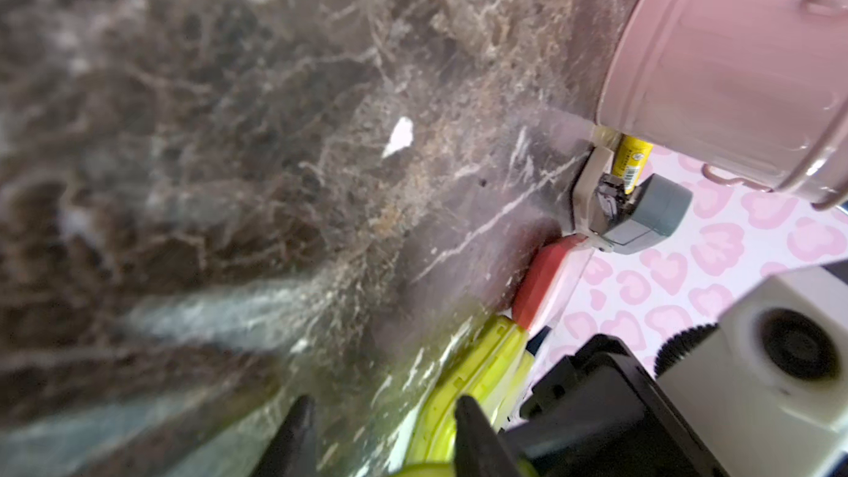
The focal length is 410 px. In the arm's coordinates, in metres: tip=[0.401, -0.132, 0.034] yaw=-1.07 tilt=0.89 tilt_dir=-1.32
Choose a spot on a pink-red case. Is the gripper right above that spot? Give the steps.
Pink-red case: pixel (542, 282)
Going straight down, the gripper lands at: (319, 355)
Offset right in the image: about 0.169 m
Offset up in the image: about -0.118 m, ignoring height (the point only appears above the landing spot because of the viewpoint)
Image right, in the arm's axes = (cos(yaw), sin(yaw)) = (cos(-1.07), sin(-1.07)) = (0.480, -0.877)
Image up, in the arm's axes = (-sin(yaw), cos(yaw)) = (0.877, 0.480)
Move = offset right * image right + offset up * image up = 0.169 * (0.480, -0.877) + (-0.118) * (0.877, 0.480) = (-0.022, -0.205) m
Goal = tip + move = (0.401, -0.132) + (-0.022, -0.205) = (0.379, -0.337) m
Length of the move = sqrt((-0.022)^2 + (-0.205)^2) = 0.206 m
Lined up (within 0.02 m)? 0.206 >= 0.02, so no
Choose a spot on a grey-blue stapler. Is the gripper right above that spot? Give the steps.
Grey-blue stapler: pixel (632, 212)
Going straight down, the gripper lands at: (319, 355)
Offset right in the image: about 0.237 m
Offset up in the image: about -0.090 m, ignoring height (the point only appears above the landing spot because of the viewpoint)
Image right, in the arm's axes = (cos(yaw), sin(yaw)) = (cos(-1.07), sin(-1.07)) = (0.480, -0.877)
Image up, in the arm's axes = (-sin(yaw), cos(yaw)) = (0.877, 0.480)
Move = offset right * image right + offset up * image up = 0.237 * (0.480, -0.877) + (-0.090) * (0.877, 0.480) = (0.035, -0.251) m
Goal = tip + move = (0.401, -0.132) + (0.035, -0.251) = (0.436, -0.383) m
Length of the move = sqrt(0.035^2 + (-0.251)^2) = 0.253 m
Lined up (within 0.02 m)? 0.253 >= 0.02, so no
